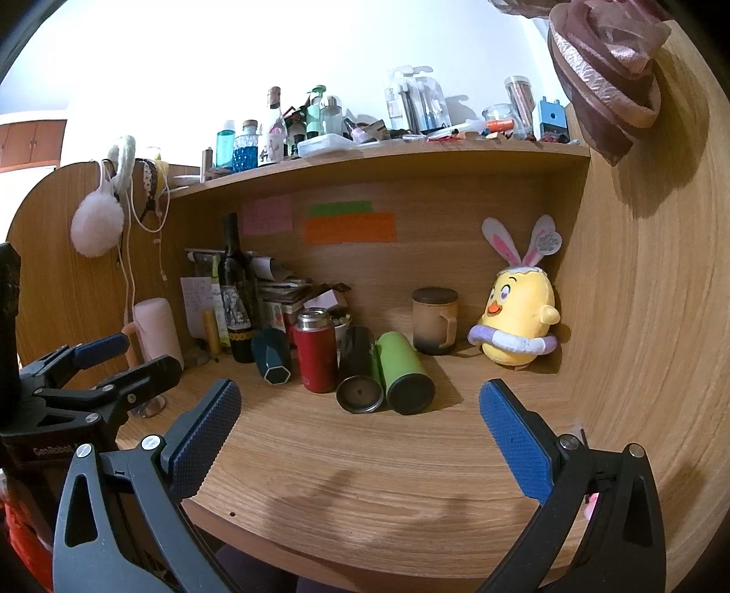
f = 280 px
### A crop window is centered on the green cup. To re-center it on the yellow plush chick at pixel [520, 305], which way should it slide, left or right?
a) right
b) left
a

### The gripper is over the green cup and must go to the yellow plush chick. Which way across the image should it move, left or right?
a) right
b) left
a

